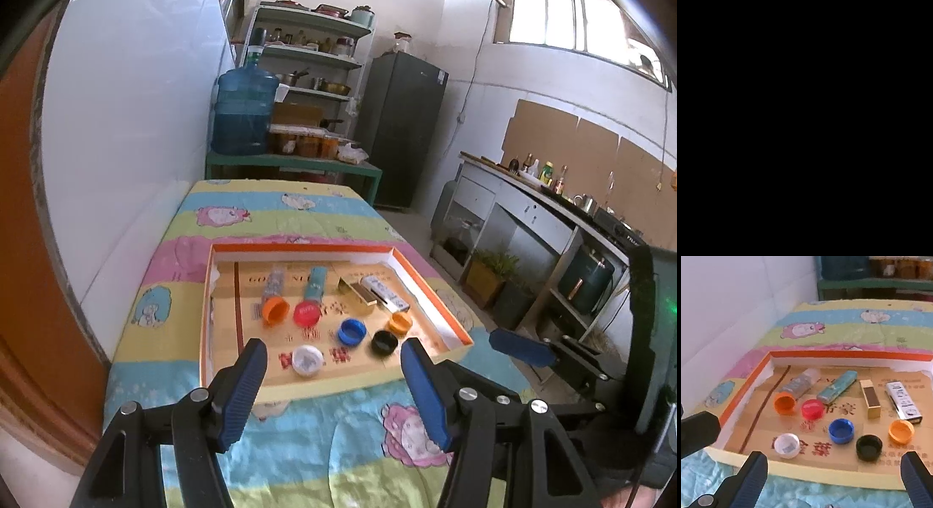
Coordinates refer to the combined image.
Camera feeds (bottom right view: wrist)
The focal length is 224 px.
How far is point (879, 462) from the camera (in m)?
0.24
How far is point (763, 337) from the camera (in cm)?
55.1
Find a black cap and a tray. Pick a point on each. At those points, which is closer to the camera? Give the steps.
Black cap: at (869, 447), depth ≈ 24.7 cm
Tray: at (851, 355), depth ≈ 37.7 cm
Compare the depths: 24.7 < 37.7
Closer to the camera: black cap
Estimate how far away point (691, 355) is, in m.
0.33
